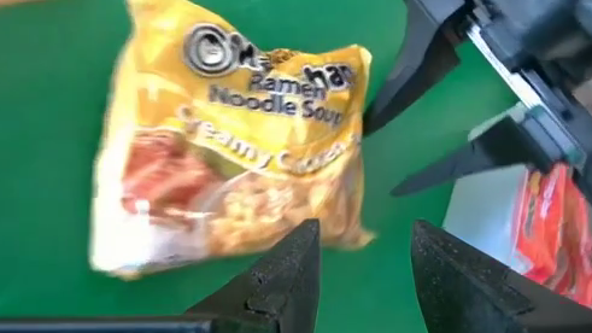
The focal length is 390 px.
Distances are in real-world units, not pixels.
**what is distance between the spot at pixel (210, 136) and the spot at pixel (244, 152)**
~14 millimeters.

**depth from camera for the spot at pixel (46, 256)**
~152 millimeters.

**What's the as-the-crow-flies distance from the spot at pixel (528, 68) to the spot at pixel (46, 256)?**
~205 millimeters.

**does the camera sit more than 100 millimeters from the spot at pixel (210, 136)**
Yes.

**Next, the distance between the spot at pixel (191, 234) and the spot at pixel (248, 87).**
~62 millimeters.

